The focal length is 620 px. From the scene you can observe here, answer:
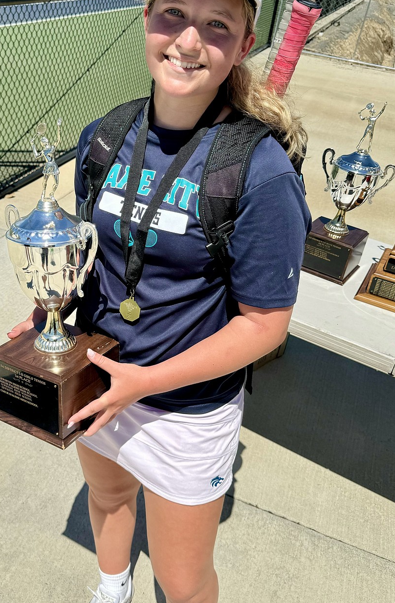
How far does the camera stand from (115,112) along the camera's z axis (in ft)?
5.38

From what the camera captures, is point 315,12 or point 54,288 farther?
point 315,12

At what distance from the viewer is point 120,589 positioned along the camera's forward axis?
2.21 m

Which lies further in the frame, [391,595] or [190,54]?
[391,595]

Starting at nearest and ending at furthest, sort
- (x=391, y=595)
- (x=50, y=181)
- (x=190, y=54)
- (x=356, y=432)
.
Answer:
(x=190, y=54), (x=50, y=181), (x=391, y=595), (x=356, y=432)

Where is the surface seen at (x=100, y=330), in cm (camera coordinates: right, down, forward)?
(-26, 8, 166)

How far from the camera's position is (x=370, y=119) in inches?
118

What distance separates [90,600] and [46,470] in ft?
2.25

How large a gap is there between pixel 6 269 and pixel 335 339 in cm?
260

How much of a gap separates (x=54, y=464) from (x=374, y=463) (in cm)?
157

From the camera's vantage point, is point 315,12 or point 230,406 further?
point 315,12

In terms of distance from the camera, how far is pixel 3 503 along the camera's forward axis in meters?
2.60

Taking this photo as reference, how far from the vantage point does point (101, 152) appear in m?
1.58

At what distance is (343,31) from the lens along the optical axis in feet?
62.7

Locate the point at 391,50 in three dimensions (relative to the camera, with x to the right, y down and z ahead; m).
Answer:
(7.52, -9.75, 24.31)

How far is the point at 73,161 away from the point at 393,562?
5177 millimetres

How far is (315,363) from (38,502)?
6.53 feet

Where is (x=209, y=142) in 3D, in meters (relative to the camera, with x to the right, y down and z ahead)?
(0.03, -0.38, 1.47)

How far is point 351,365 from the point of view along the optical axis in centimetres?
403

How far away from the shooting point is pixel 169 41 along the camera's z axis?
1.40m

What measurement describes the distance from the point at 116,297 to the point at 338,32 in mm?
19380

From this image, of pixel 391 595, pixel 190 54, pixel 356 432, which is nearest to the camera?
pixel 190 54

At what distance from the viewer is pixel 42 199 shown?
1.55m
